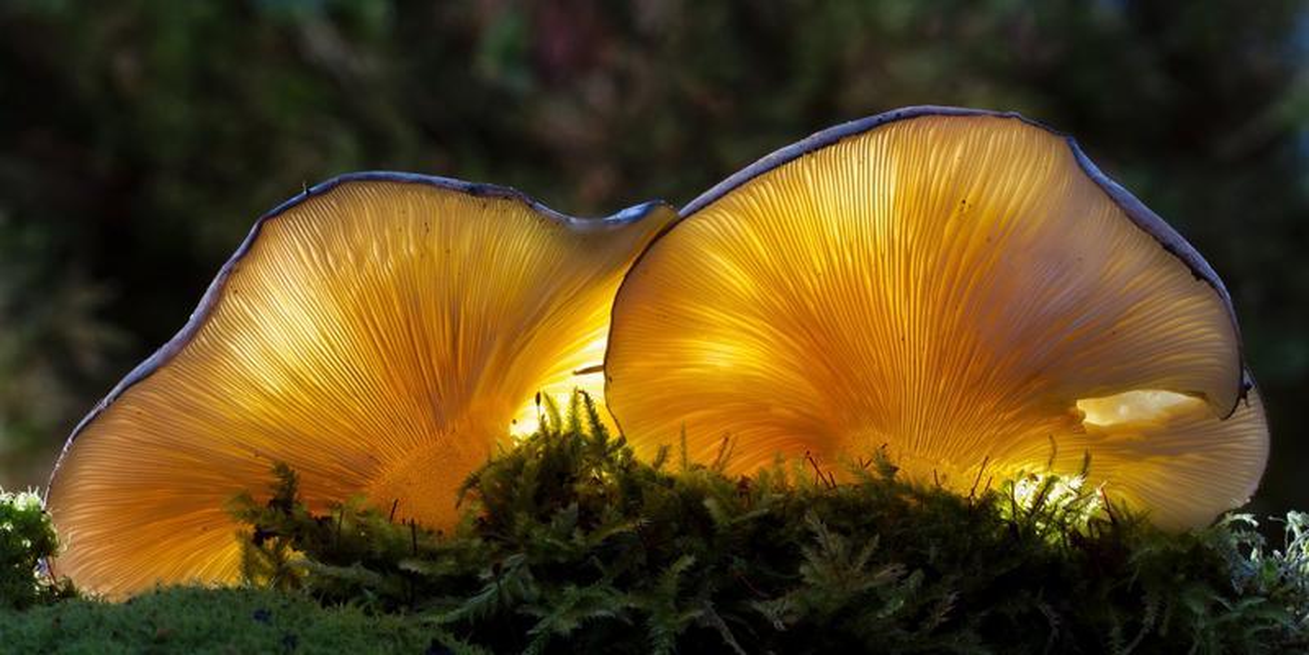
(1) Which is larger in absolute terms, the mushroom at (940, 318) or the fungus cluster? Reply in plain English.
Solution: That's the fungus cluster.
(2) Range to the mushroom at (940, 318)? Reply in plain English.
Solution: Depth: 16.3 cm.
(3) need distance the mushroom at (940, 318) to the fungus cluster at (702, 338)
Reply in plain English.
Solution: They're about 2.3 cm apart.
